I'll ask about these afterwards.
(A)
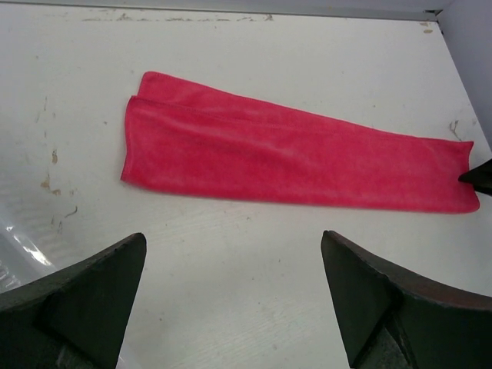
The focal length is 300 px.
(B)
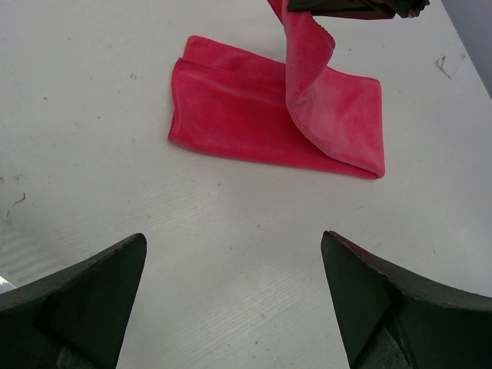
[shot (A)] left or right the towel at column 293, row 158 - right
